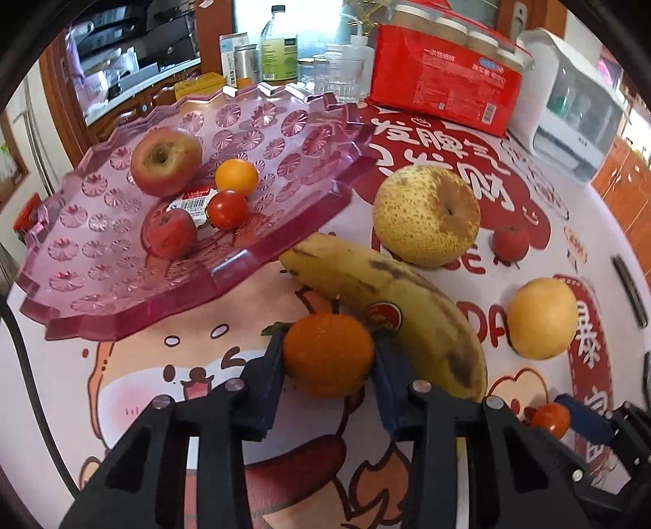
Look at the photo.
[INFO] the spot at pixel column 336, row 147 camera distance: 14 centimeters
[INFO] the spot at pixel column 283, row 271 z-depth: 15 centimeters
[INFO] estimated depth of the spot at pixel column 221, row 249: 16 centimeters
[INFO] shallower of the spot at pixel column 364, row 226 and the spot at pixel column 340, row 416: The spot at pixel column 340, row 416
[INFO] the spot at pixel column 413, row 306 depth value: 11 centimeters
[INFO] spatial distance the spot at pixel column 374, row 252 to the spot at pixel column 340, row 416: 8 centimeters
[INFO] camera-to-spot at pixel column 374, row 252 distance: 13 centimeters
